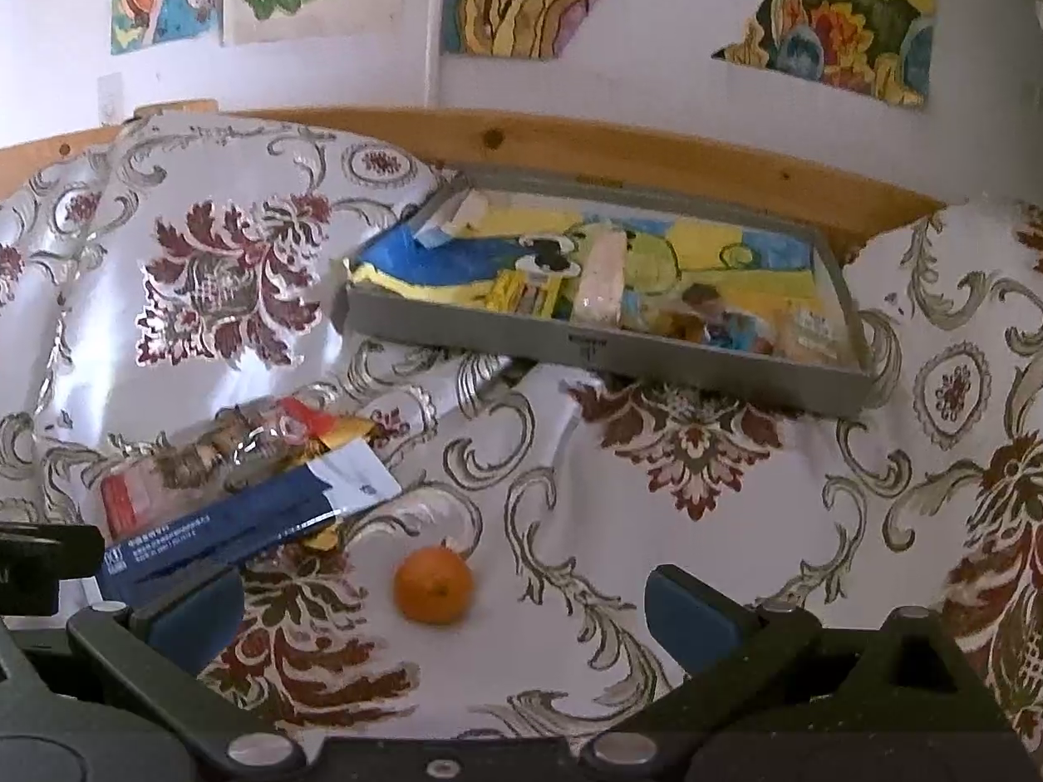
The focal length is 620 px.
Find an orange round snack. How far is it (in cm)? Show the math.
Position in the image: (435, 581)
Edge pixels: (393, 585), (473, 585)
Apparent span = 473 - 393 = 80 px
Physical span: about 3.7 cm
Distance = focal length * physical span / apparent span = 620 * 3.7 / 80 = 28.7 cm
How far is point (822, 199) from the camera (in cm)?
46.2
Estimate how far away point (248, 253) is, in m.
0.449
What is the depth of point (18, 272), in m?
0.397
